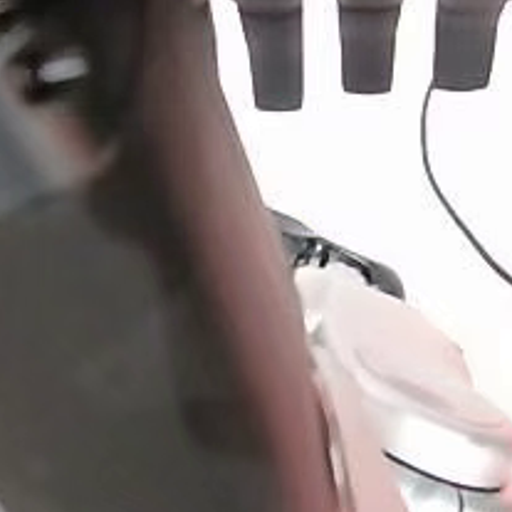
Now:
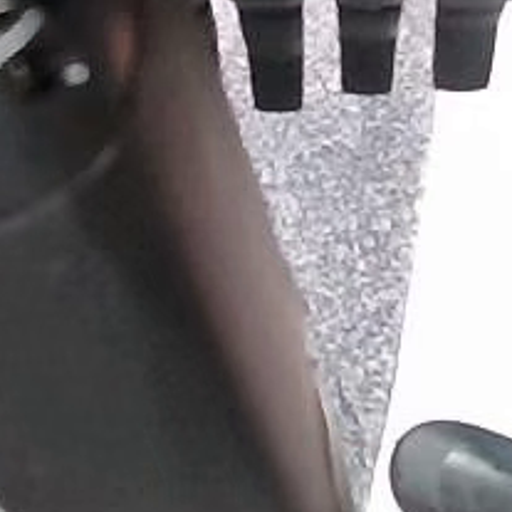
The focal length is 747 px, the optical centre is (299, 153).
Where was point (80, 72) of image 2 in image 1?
on the gripper
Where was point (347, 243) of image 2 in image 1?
hidden
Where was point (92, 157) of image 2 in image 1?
on the gripper
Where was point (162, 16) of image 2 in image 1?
on the gripper
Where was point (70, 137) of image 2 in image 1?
on the gripper
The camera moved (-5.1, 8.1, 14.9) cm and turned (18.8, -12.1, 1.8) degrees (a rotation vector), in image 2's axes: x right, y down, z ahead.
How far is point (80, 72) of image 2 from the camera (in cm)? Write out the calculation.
Match in image 1: it moves with the camera, so can't triangulate
Depth by eye ~ 5.2 cm
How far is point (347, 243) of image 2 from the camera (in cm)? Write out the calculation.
Match in image 1: hidden, so can't triangulate
Depth by eye ~ 50.7 cm
